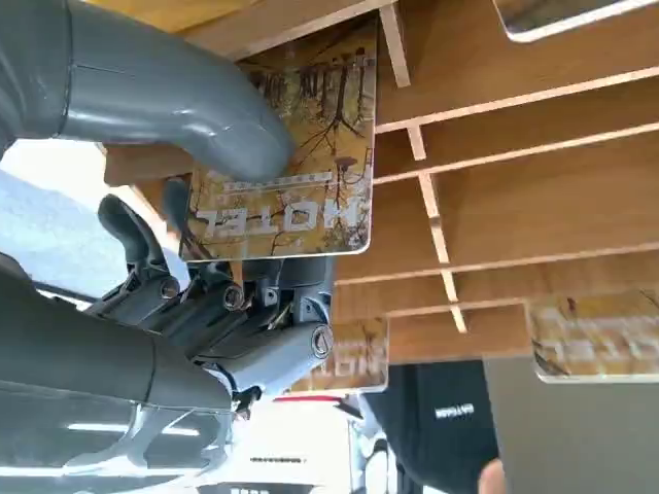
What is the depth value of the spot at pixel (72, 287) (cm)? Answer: 314.6 cm
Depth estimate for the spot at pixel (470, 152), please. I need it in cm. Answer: 15.9 cm
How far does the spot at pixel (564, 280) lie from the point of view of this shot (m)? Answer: 0.203 m
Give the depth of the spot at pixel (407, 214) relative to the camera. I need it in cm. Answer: 21.3 cm
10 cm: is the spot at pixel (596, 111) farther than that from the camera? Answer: Yes
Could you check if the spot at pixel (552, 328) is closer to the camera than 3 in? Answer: No
